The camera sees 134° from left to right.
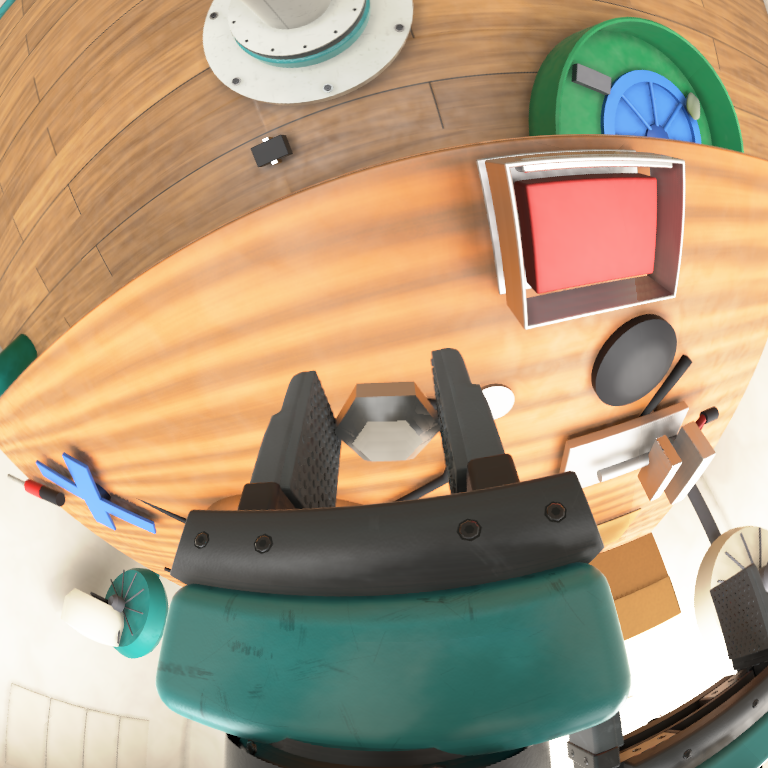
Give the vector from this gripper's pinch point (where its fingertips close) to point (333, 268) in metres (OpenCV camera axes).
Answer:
(-0.034, -0.086, 0.086)

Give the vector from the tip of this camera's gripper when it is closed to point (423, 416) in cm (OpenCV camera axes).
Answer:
(1.6, 0.7, -0.7)

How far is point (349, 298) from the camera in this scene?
233mm

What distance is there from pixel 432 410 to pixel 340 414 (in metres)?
0.037

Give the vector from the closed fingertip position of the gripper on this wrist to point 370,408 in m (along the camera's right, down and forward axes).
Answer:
(-0.004, 0.004, -0.011)

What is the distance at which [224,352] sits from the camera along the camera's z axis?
259 mm

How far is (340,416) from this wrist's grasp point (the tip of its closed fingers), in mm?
19

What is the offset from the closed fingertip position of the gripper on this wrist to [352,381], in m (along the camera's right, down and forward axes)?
(-0.026, -0.007, 0.151)

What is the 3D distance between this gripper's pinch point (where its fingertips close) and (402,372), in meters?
0.147

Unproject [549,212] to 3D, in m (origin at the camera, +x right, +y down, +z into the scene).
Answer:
(0.093, -0.097, 0.152)

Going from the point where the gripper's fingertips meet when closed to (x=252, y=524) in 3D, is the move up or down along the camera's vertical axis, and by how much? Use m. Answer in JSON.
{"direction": "down", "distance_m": 0.027}

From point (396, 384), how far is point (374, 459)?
34mm

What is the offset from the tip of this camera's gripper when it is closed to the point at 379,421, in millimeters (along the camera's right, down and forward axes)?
(-1, 8, -11)

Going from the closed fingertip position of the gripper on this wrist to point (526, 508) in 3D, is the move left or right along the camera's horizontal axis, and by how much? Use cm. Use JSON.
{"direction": "right", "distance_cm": 2.9}

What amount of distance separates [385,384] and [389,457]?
31 mm

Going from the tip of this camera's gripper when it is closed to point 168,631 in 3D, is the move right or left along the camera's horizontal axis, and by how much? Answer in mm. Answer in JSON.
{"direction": "left", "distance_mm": 45}

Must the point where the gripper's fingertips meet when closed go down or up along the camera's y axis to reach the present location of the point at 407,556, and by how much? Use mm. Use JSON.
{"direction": "down", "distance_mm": 27}

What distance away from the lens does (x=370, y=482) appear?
0.382 meters

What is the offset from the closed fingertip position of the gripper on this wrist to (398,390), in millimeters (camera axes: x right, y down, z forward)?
(6, -3, -9)

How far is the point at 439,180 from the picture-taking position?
0.586ft
